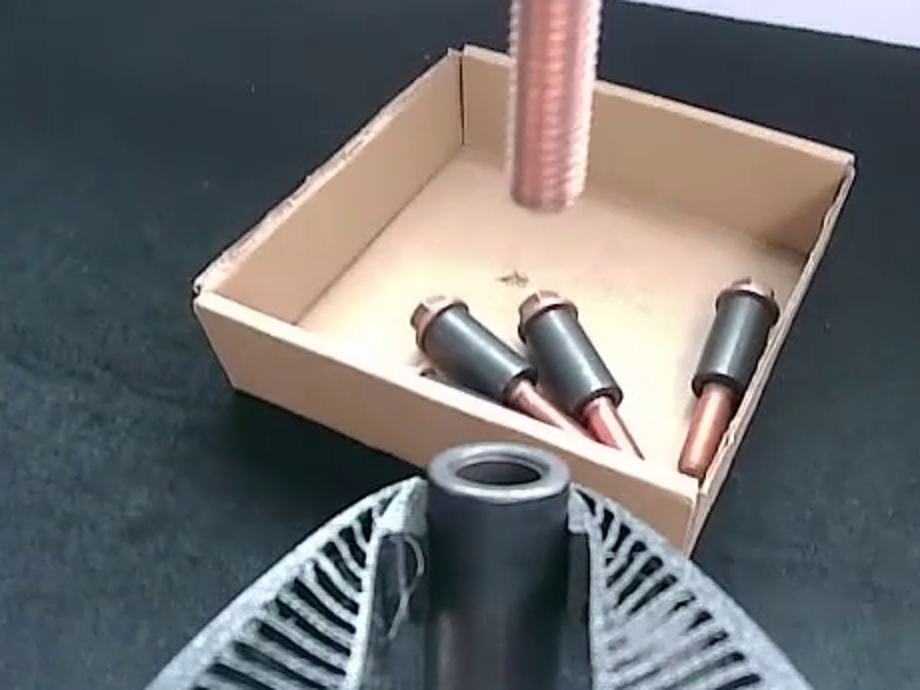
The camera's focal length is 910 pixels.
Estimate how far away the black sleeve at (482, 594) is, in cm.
12.0
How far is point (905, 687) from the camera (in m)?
0.231
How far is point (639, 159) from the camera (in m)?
0.343
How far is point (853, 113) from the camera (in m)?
0.407
